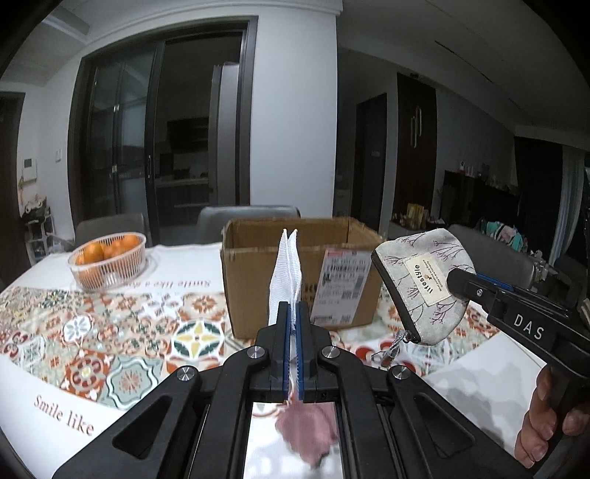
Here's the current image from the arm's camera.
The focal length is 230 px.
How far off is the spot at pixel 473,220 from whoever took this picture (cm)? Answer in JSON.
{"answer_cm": 266}
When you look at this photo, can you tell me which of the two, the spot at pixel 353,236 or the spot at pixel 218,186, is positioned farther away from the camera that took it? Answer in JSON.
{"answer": "spot at pixel 218,186"}
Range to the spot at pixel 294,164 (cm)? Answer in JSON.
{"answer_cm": 145}
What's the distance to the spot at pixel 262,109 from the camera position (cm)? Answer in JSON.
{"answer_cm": 127}
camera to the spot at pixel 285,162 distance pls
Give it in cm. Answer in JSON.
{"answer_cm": 144}
